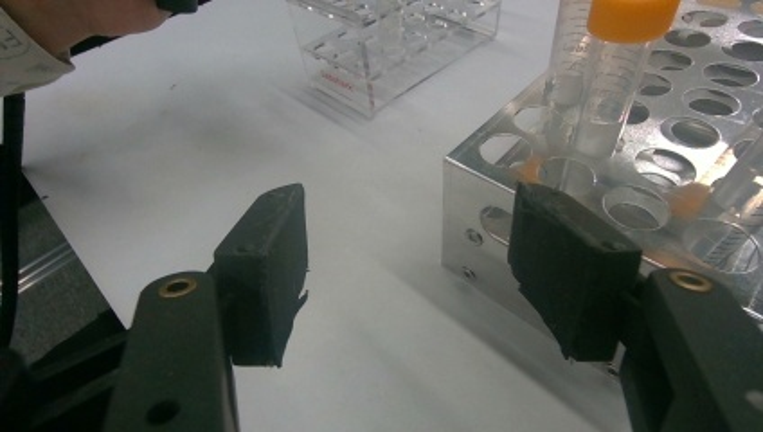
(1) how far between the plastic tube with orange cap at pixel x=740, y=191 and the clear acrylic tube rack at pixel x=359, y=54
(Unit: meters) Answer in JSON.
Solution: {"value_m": 0.21}
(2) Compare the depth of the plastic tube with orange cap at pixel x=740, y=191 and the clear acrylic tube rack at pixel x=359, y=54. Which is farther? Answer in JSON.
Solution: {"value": "clear acrylic tube rack"}
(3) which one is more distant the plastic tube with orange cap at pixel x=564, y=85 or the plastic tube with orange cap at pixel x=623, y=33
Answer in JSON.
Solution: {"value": "plastic tube with orange cap at pixel x=564, y=85"}
